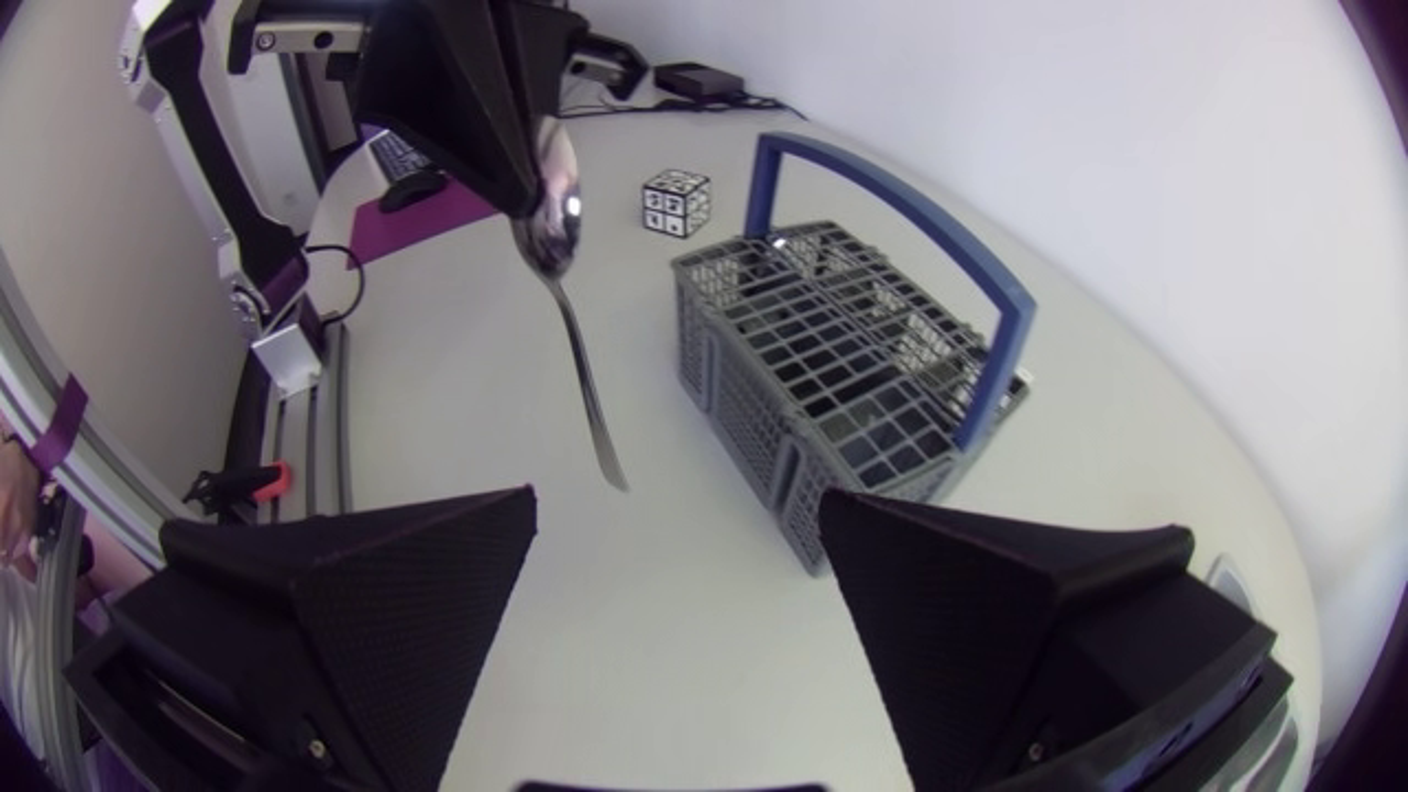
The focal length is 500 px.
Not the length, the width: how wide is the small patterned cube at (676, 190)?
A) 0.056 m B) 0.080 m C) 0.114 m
B) 0.080 m

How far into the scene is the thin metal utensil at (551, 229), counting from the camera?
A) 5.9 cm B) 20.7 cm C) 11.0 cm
C) 11.0 cm

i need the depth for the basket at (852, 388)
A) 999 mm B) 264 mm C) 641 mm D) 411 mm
B) 264 mm

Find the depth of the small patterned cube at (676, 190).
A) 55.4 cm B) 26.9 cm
A) 55.4 cm

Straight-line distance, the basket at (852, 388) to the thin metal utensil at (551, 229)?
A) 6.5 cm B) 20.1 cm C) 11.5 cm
B) 20.1 cm

